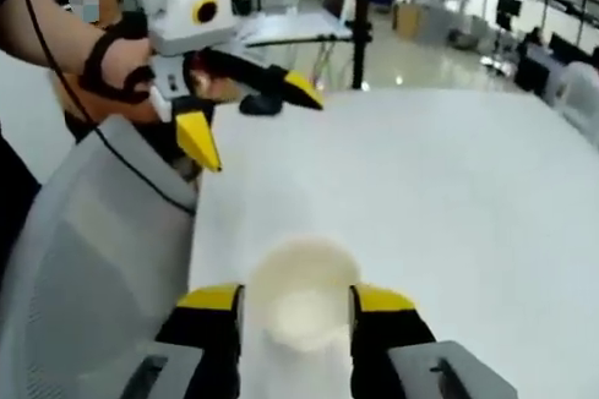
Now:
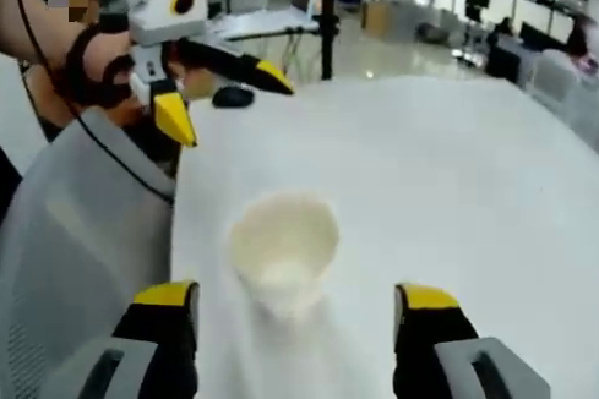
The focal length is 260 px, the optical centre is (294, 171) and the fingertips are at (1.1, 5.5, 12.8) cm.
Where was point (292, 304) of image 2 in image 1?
[310, 346]
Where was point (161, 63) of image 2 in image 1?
[183, 75]
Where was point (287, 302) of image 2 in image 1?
[304, 341]
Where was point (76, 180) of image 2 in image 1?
[97, 195]
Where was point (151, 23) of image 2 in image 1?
[171, 33]
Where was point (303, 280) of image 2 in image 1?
[321, 321]
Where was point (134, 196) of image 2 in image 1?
[154, 209]
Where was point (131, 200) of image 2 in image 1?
[151, 213]
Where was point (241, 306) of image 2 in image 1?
[260, 340]
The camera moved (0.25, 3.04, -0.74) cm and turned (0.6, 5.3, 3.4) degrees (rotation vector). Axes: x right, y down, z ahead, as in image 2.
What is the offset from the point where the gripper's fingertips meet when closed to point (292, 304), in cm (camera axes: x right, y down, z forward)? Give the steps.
In image 1: (310, 346)
Lens distortion: too large to triangulate
Estimated depth ≈ 16.2 cm
Right of the camera ≈ -0.1 cm
Down from the camera ≈ 9.1 cm
Offset = (right, down, depth) − fingertips = (-0.1, 9.1, 16.2) − (1.1, 5.5, 12.8) = (-1.2, 3.6, 3.4) cm
Between the fingers? no
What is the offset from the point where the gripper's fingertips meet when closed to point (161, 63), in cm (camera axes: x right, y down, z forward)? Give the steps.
In image 1: (183, 75)
Lens distortion: too large to triangulate
Estimated depth ≈ 20.5 cm
Right of the camera ≈ -12.5 cm
Down from the camera ≈ -10.2 cm
Offset = (right, down, depth) − fingertips = (-12.5, -10.2, 20.5) − (1.1, 5.5, 12.8) = (-13.6, -15.7, 7.7) cm
Between the fingers? no
